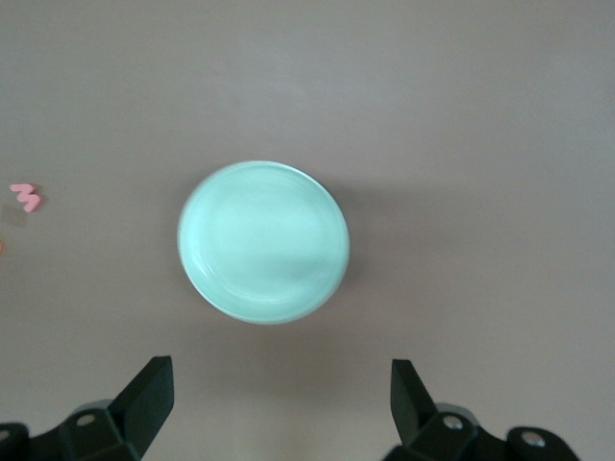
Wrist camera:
Would you mind estimating how wide the blue plate @ 263,244 is? Tell me briefly.
Somewhere near 7.9 inches.
What's the distance from my viewpoint to the blue plate @ 263,244? Tell me briefly.
The blue plate @ 263,244 sits about 18.2 inches away.
